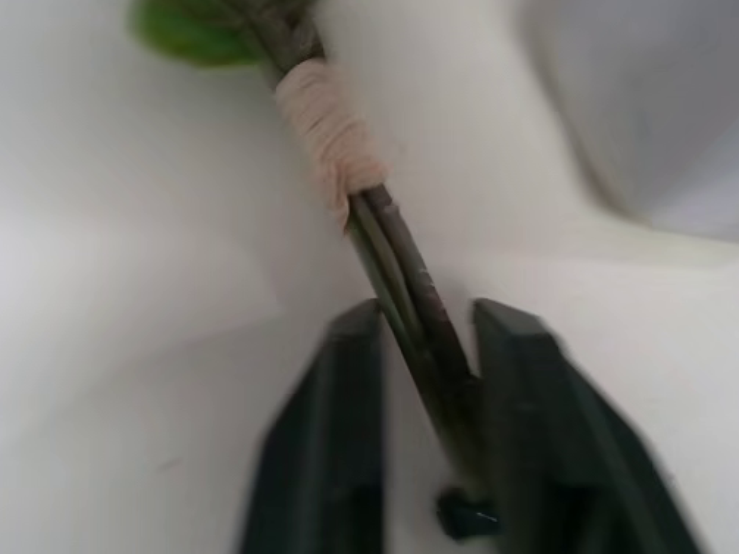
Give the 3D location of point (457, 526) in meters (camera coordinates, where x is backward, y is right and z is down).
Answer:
(-0.091, 0.014, 0.040)

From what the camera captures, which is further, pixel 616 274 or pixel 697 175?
pixel 616 274

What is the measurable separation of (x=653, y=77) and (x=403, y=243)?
0.048 meters

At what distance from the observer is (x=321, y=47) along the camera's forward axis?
0.099 meters

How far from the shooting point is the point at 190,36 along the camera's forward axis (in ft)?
0.331

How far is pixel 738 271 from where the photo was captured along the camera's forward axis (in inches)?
4.60

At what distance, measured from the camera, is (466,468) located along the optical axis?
0.089 metres

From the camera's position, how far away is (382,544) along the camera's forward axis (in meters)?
0.071

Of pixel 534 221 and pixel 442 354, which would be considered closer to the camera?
pixel 442 354

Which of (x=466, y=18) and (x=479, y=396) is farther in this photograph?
(x=466, y=18)

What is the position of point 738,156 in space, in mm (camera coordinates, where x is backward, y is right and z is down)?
(-86, 55, -18)

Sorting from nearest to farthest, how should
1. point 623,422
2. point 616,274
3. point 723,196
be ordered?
point 623,422
point 723,196
point 616,274

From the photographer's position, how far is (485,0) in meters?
0.123

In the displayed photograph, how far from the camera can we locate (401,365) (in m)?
0.100

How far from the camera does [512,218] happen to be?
0.375 feet

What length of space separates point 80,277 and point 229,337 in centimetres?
3.0

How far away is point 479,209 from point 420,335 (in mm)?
33

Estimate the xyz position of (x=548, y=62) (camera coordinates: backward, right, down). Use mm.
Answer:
(-122, 38, -45)

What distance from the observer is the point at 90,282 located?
10.6 cm

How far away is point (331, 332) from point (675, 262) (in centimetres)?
7.5

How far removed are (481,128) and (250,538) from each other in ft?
0.289

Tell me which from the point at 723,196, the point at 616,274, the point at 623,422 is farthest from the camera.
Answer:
the point at 616,274

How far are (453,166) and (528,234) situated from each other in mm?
20
